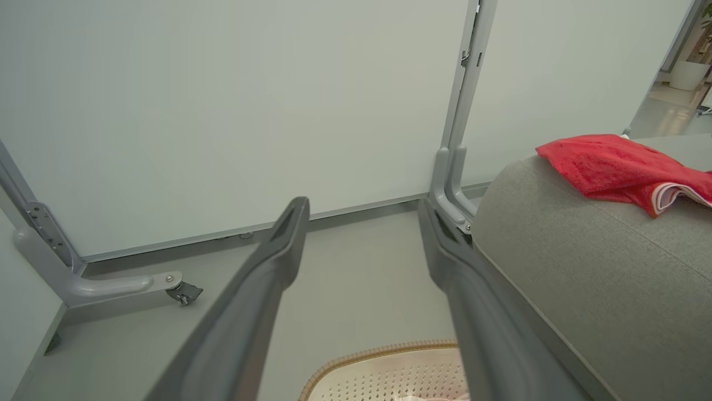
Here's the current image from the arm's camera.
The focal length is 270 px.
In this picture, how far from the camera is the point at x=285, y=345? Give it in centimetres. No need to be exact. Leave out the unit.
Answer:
54
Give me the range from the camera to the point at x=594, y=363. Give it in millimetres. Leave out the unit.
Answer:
399
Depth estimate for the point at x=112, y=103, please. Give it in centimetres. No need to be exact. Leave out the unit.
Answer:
48
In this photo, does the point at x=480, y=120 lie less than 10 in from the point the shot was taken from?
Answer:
no
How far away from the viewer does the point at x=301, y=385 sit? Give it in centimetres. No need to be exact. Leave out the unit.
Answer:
48
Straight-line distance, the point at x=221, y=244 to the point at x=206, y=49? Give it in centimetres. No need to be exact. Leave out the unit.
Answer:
50
